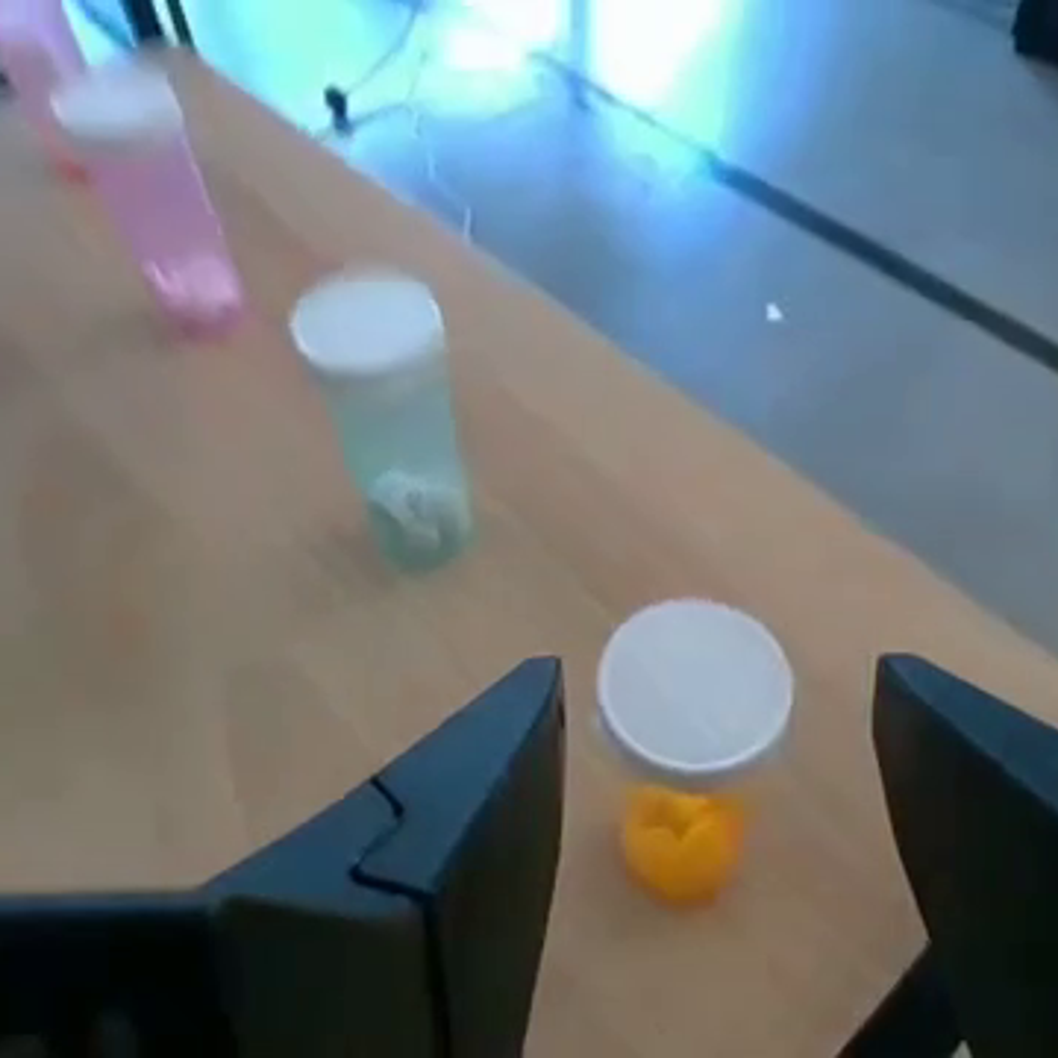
[request] Which has the larger depth value, the pink bottle at (119, 107) or the white cap at (368, 318)? Reply in plain English.
[reply] The pink bottle.
[request] Planning a pinch grasp on the white cap at (368, 318): how wide is it? Reply in plain English.
[reply] Somewhere near 25 mm.
[request] For a two-finger grasp, how wide is the pink bottle at (119, 107)? Reply in plain English.
[reply] Around 24 mm, I'd say.
